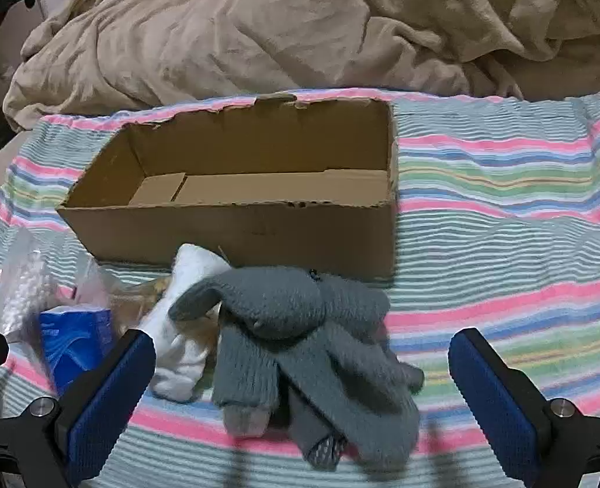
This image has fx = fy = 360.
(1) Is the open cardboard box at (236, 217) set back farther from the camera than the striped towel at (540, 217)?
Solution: No
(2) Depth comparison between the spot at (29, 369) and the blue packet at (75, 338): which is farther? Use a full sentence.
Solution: Of the spot at (29, 369) and the blue packet at (75, 338), the one sitting further away is the spot at (29, 369).
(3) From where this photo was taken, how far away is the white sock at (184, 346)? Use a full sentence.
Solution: In this image, the depth of the white sock at (184, 346) is roughly 18.7 centimeters.
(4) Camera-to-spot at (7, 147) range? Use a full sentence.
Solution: By my estimate, the spot at (7, 147) is 57.6 centimeters from the camera.
